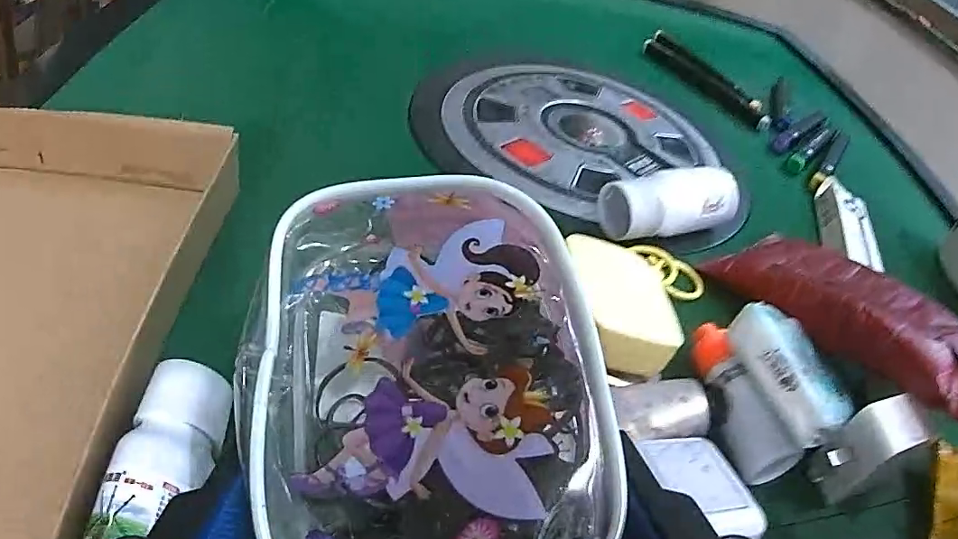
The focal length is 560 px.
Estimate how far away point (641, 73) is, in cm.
43.5
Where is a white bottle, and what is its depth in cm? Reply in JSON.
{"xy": [165, 456], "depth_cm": 13.8}
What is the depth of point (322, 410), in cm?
10.1
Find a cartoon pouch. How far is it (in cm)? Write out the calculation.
Position in the image: (426, 415)
Edge pixels: (241, 432), (605, 378)
Apparent span = √((605 − 241)² + (432 − 378)²) = 368 px
Physical span ≈ 7.0 cm
Distance = focal length × physical span / apparent span = 560 × 7.0 / 368 = 10.7 cm
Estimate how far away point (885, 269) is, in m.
0.291
